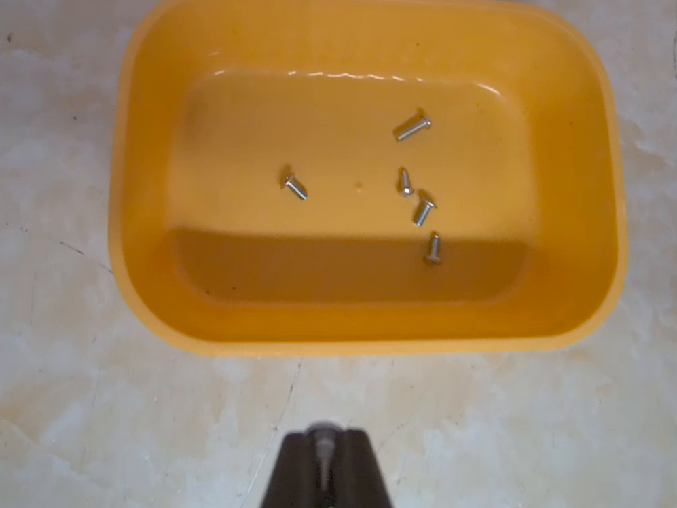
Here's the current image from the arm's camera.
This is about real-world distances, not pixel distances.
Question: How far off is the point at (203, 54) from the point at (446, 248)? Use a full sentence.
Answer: As the crow flies, the point at (446, 248) to the point at (203, 54) is 178 mm.

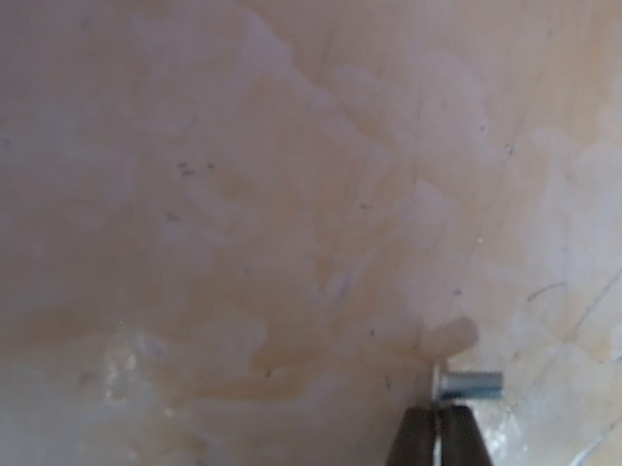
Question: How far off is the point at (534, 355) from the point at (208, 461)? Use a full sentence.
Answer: As the crow flies, the point at (208, 461) to the point at (534, 355) is 74 mm.

